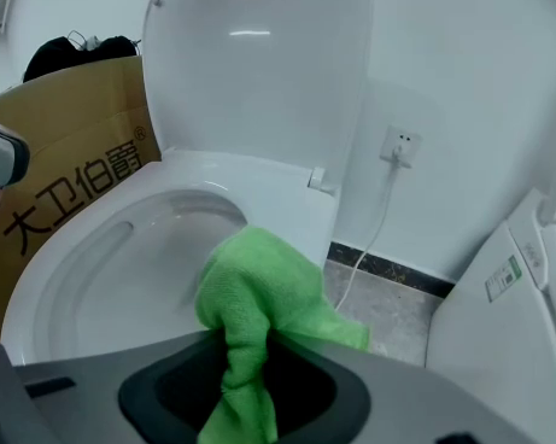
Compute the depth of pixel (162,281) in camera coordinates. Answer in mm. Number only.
305
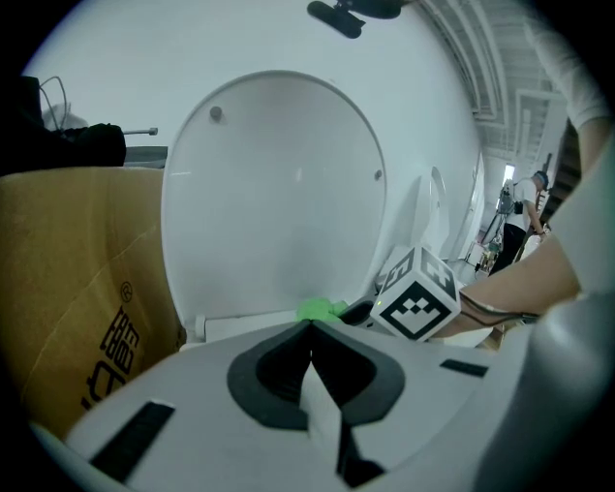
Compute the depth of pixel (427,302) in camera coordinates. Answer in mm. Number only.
104
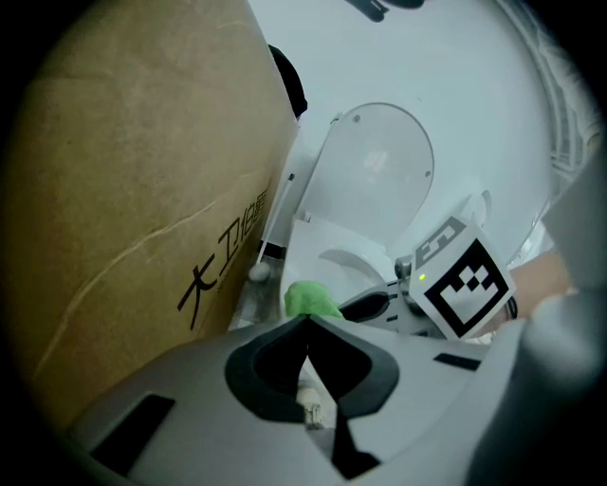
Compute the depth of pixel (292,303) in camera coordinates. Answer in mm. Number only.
165
